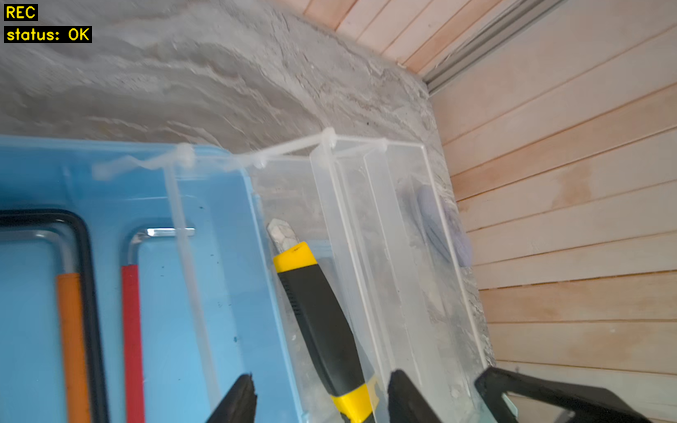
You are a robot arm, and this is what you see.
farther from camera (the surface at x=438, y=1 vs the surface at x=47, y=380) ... The surface at x=438, y=1.
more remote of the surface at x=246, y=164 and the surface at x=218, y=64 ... The surface at x=218, y=64.
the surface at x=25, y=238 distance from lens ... 16.2 centimeters.
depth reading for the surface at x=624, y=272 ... 46.6 centimeters.
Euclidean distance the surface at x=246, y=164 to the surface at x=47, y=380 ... 17.4 centimeters.
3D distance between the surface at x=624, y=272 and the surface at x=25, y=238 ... 72.4 centimeters.
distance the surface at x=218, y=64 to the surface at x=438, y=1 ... 40.4 centimeters.
